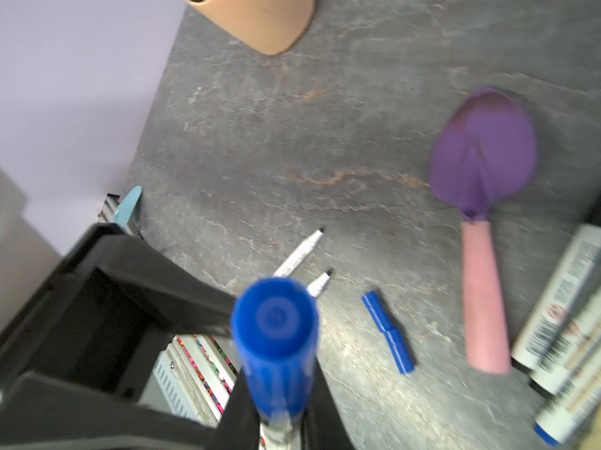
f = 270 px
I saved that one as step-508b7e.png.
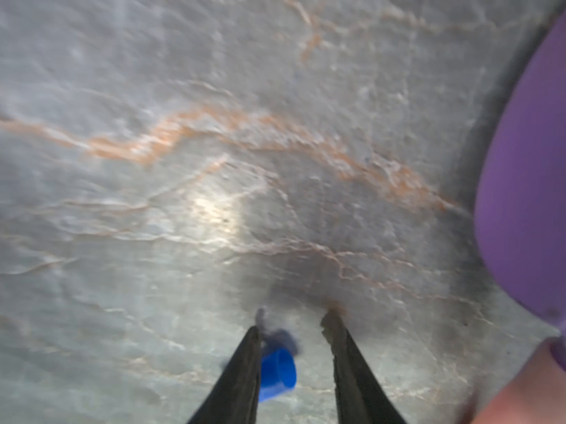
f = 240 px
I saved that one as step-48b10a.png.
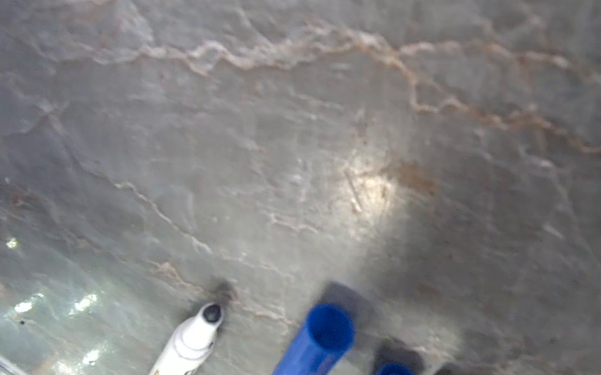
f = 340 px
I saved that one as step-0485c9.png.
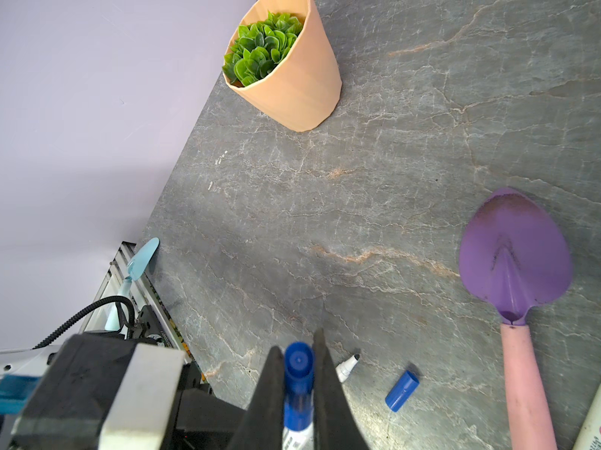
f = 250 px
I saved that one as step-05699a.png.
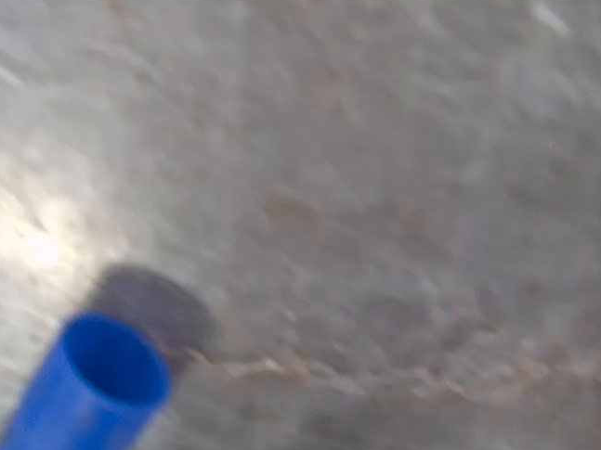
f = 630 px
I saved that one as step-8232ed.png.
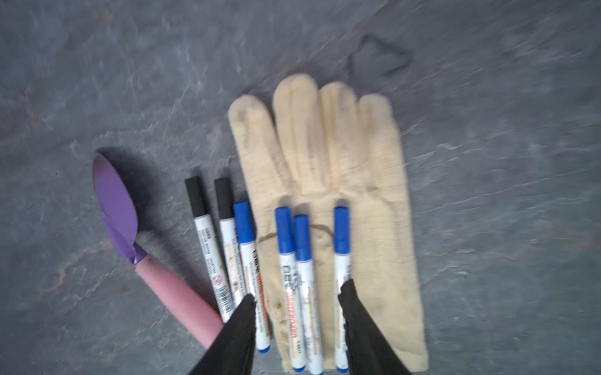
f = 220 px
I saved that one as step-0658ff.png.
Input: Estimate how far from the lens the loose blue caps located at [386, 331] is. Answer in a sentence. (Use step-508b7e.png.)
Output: The camera is separated from the loose blue caps located at [386, 331] by 25.3cm.
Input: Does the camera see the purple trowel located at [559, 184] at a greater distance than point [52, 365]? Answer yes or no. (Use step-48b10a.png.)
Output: No.
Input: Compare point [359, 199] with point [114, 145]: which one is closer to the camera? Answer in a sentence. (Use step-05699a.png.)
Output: Comparing point [359, 199] and point [114, 145], the smaller distance from the camera belongs to point [359, 199].
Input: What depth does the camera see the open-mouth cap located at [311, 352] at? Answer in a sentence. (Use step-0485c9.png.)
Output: The image puts the open-mouth cap located at [311, 352] at a depth of 9.0cm.
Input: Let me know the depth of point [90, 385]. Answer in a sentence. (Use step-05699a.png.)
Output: The depth of point [90, 385] is 9.1cm.
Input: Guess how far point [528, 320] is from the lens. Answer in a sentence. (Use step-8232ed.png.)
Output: Point [528, 320] appears at a camera distance of 7.4cm.
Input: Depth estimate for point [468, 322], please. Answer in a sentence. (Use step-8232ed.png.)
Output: From where the picture was taken, point [468, 322] is about 7.4cm away.
